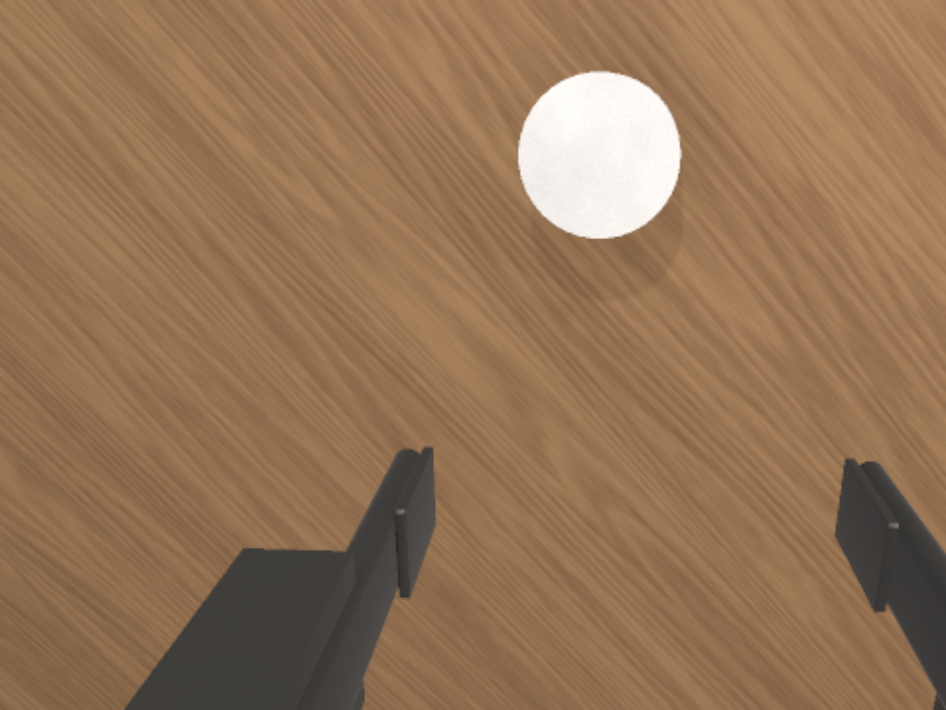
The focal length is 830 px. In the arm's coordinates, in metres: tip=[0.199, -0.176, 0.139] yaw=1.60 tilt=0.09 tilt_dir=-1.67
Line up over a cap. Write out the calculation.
Cap: at (600, 154)
Spot straight below the gripper: (651, 322)
Gap right in the picture ≈ -0.016 m
Gap up in the picture ≈ 0.055 m
Picture right, in the arm's axes = (cos(yaw), sin(yaw)) = (cos(1.60), sin(1.60)) = (-0.029, 1.000)
Picture up, in the arm's axes = (-sin(yaw), cos(yaw)) = (-1.000, -0.029)
Move = gap right · picture right + gap up · picture up = -0.016 · (-0.029, 1.000) + 0.055 · (-1.000, -0.029) = (-0.055, -0.018) m
Target = tip + move = (0.199, -0.176) + (-0.055, -0.018) = (0.144, -0.194) m
Distance to move = √((-0.055)² + (-0.018)²) = 0.058 m
Lined up already (within 0.02 m)? 0.058 ≥ 0.02, so no
